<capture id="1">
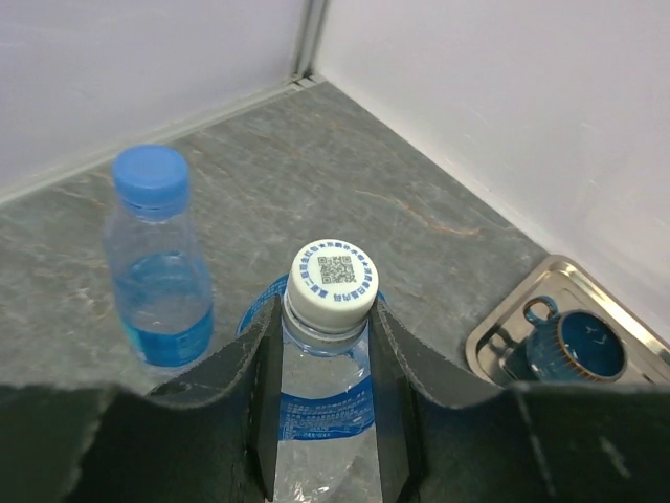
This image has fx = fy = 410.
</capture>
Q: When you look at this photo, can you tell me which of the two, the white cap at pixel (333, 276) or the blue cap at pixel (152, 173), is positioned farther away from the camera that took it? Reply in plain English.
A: The blue cap is farther.
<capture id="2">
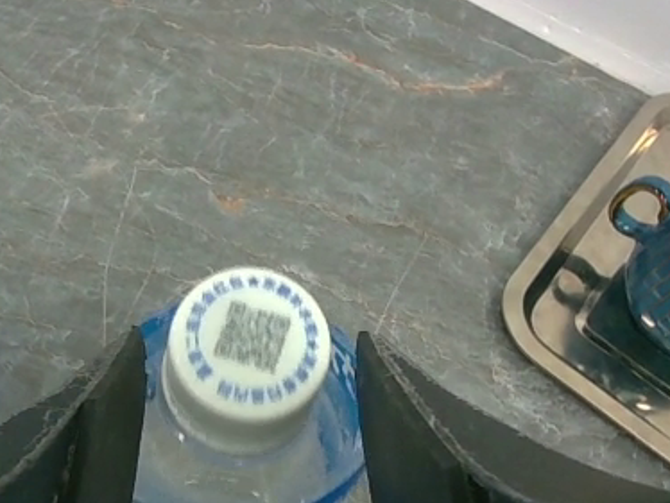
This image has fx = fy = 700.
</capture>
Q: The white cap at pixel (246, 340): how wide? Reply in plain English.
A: I'd put it at 2.9cm.
